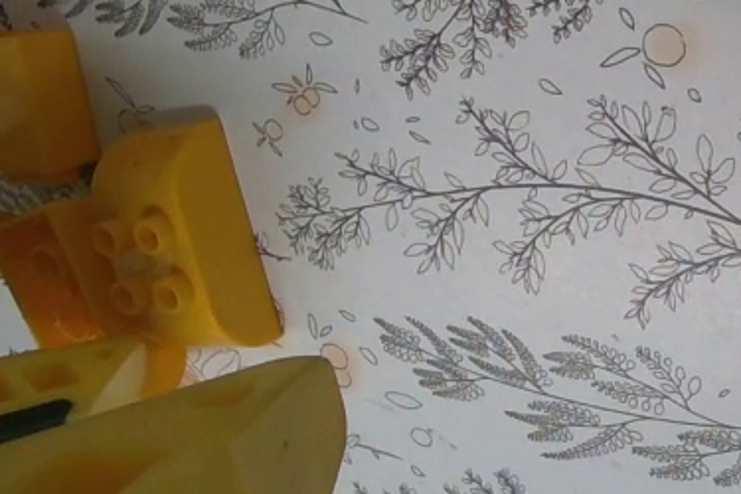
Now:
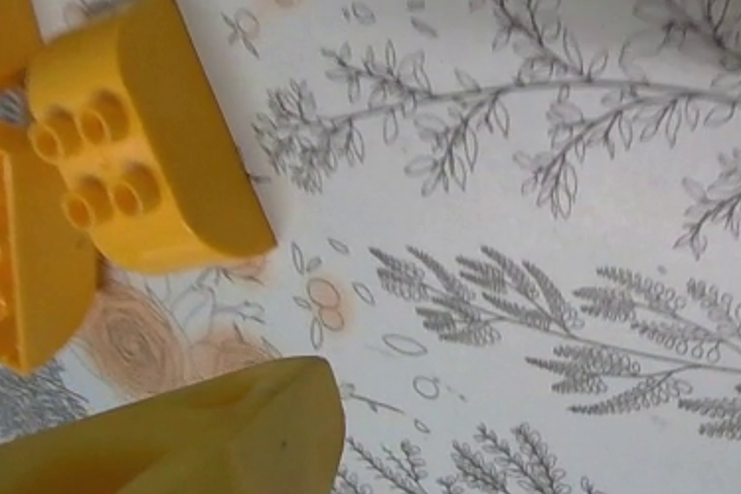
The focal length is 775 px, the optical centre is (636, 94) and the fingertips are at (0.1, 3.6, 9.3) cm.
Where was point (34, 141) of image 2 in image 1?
[94, 237]
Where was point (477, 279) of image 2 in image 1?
[464, 344]
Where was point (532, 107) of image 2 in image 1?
[507, 204]
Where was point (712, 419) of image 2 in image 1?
[660, 463]
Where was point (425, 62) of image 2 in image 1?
[421, 166]
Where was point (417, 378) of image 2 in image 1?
[414, 429]
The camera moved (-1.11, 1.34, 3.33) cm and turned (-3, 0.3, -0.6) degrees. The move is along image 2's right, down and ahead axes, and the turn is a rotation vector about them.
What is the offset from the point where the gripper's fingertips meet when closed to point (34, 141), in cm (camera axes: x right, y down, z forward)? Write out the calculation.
Same point in image 1: (94, 237)
Lens distortion: small
Corrected for the turn = (94, 237) rotated by (3, -0.3, 0.6) degrees = (91, 190)
Disparity in x = 91 - 34 = 57 px
Pixels from centre = 91 - 636 = -545 px
Depth = (focal length * move right - pixels from centre * move ahead) / disparity = (775 * (-1.11) - (-545) * 3.33) / 57 = (-860.25 - (-1814.85)) / 57 = 954.6 / 57 = 16.7 cm
Right of the camera ~ -13.2 cm
Down from the camera ~ 1.0 cm
From the fingertips = (right, down, depth) - fingertips = (-13.2, 1.0, 16.7) - (0.1, 3.6, 9.3) = (-13.3, -2.6, 7.4) cm
Between the fingers? no
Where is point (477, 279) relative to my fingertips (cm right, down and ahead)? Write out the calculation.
Same point in image 1: (464, 344)
Lens distortion: small, but the parallax is too slight for a reliable depth
Estimated depth ~ 16.3 cm
Right of the camera = (x - centre x) * depth / focal length = (477 - 636) * 16.3 / 775 = -3.3 cm
Down from the camera = (y - centre y) * depth / focal length = (279 - 94) * 16.3 / 775 = 3.9 cm
From the fingertips = (right, down, depth) - fingertips = (-3.3, 3.9, 16.3) - (0.1, 3.6, 9.3) = (-3.4, 0.3, 7.0) cm
Between the fingers? no
